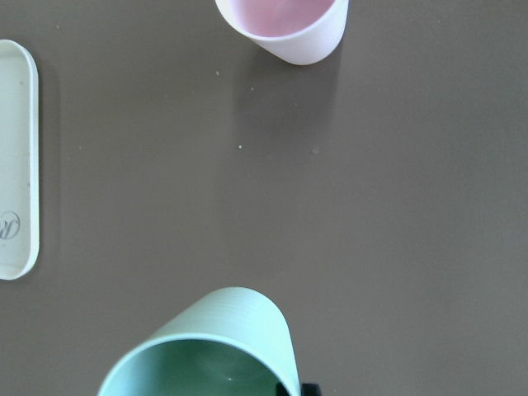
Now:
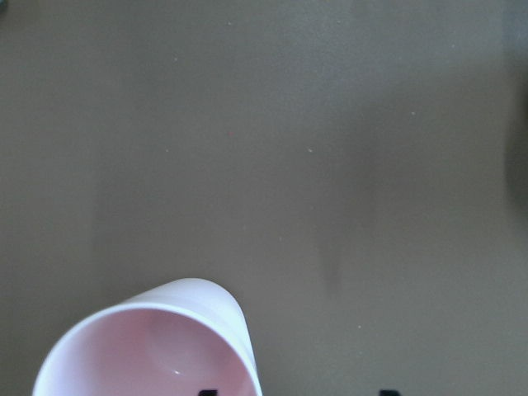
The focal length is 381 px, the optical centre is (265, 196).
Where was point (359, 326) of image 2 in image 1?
[439, 22]
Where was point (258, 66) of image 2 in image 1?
out of view
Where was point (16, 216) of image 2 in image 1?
out of view
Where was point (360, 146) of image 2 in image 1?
out of view
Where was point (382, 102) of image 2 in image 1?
out of view
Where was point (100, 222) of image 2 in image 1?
out of view
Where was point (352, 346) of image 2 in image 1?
[431, 39]
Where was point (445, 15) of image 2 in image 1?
out of view
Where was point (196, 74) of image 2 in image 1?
out of view
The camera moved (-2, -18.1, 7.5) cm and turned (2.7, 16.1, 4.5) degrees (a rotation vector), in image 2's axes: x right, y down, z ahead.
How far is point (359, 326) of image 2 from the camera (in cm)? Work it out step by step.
Same point in image 1: (439, 22)
Lens distortion: small
Without the rotation = (439, 22) rotated by (-2.7, -16.1, -4.5) degrees = (308, 48)
Parallax in y = 48 - 326 = -278 px
Pixels from centre = 48 - 196 = -148 px
Depth = (focal length · move down - pixels from centre · move ahead) / parallax = (381 · (-18.1) - (-148) · 7.5) / (-278) = (-6896.1 - (-1110)) / (-278) = -5786.1 / (-278) = 20.8 cm
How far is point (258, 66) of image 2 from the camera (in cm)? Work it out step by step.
Same point in image 1: out of view, so can't triangulate
Depth by eye ≈ 20.6 cm
